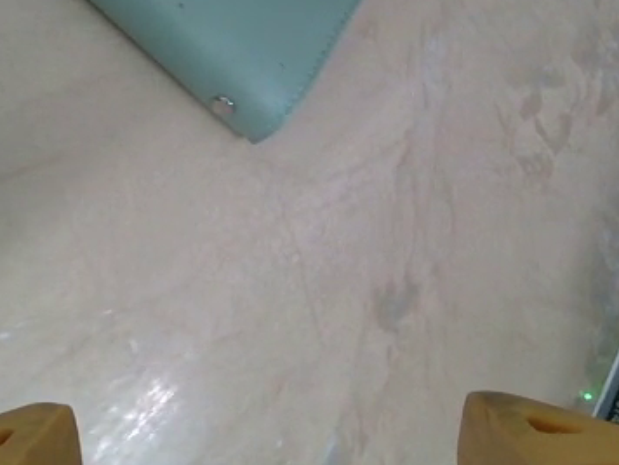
I want to know how far pixel (174, 110) is from the camera. I need it in inches. Roughly is fine. Just the number.
Answer: 7
In this picture, how far from the camera is pixel (458, 230)? I need it in inches. Roughly is fine. Just the number.
Answer: 10
Does the camera see pixel (223, 98) from a shorter distance than pixel (605, 455)? Write 1 for yes and 0 for no.
Answer: 0
distance from pixel (605, 455) to pixel (235, 429)? I need it in inches. Roughly is fine. Just the number.
Answer: 5
How far into the scene is pixel (305, 293), counting from the camera? I need it in inches. Roughly is fine. Just the number.
Answer: 8
What depth does the camera see pixel (235, 429) at? I need it in inches. Roughly is fine. Just the number.
Answer: 8
Estimate depth: pixel (252, 312). I need it in inches. Roughly is fine. Just the number.
Answer: 8
